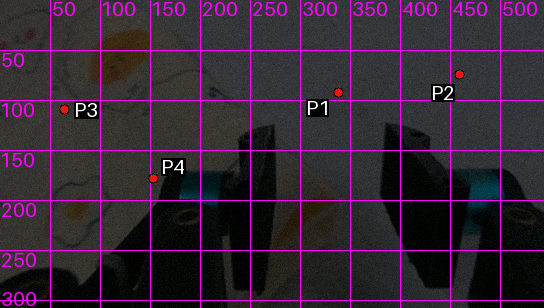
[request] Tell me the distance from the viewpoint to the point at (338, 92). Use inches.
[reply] 6.2
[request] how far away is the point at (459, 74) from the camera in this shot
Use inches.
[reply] 5.9
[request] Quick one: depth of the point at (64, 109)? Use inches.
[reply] 7.5
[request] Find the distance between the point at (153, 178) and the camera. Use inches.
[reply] 6.0
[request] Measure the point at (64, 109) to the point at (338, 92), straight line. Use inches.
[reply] 5.5
